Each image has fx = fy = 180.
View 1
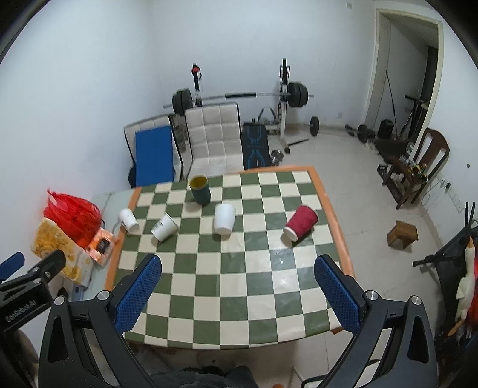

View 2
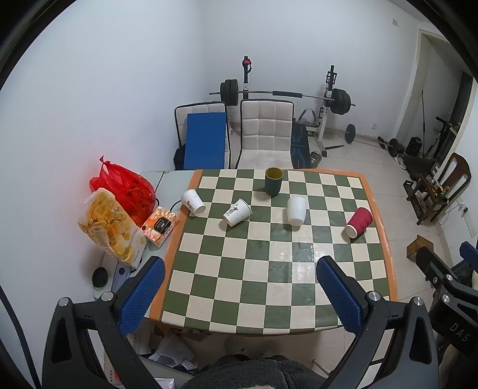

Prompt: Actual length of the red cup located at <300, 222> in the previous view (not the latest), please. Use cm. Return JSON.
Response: {"value_cm": 12.6}

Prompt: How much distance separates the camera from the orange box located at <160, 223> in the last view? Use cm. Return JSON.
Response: {"value_cm": 61.5}

